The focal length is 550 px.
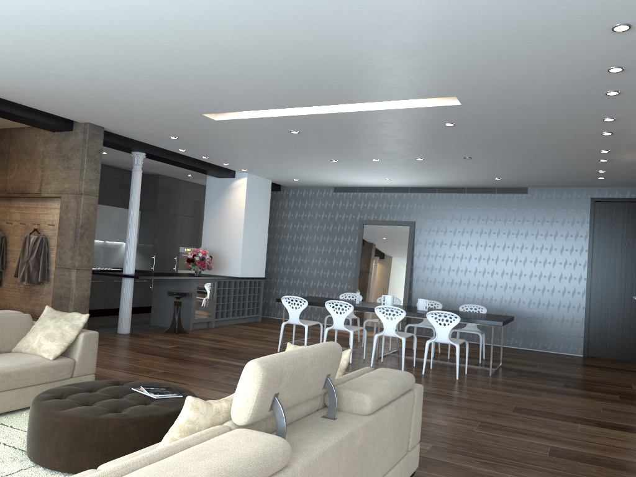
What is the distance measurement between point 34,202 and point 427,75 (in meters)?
6.02

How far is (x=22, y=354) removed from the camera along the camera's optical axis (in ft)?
15.2

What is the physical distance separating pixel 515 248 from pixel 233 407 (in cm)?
910

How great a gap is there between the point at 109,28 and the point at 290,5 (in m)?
1.51

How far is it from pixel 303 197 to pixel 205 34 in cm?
823

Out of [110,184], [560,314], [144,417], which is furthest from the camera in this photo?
[110,184]

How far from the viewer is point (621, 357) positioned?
9508 millimetres

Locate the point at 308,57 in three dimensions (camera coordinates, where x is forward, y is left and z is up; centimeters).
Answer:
(449, 8, 147)

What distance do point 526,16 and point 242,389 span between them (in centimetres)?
293

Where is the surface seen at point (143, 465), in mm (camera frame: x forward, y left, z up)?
(1706, 542, -703)

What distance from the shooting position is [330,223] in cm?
1201

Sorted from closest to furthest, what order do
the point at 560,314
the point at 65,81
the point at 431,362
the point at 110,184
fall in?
1. the point at 65,81
2. the point at 431,362
3. the point at 560,314
4. the point at 110,184

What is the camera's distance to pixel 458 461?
12.8 ft

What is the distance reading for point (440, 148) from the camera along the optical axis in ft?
24.7

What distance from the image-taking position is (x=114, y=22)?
406cm

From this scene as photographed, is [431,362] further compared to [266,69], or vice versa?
[431,362]

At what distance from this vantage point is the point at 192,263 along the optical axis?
10.2 metres

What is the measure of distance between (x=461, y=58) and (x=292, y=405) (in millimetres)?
3076

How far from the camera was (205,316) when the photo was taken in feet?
32.6

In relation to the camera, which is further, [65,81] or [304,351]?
[65,81]

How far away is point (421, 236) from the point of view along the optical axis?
1110 centimetres

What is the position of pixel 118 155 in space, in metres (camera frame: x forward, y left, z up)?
(9.87, 3.57, 1.49)

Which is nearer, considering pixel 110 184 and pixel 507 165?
pixel 507 165
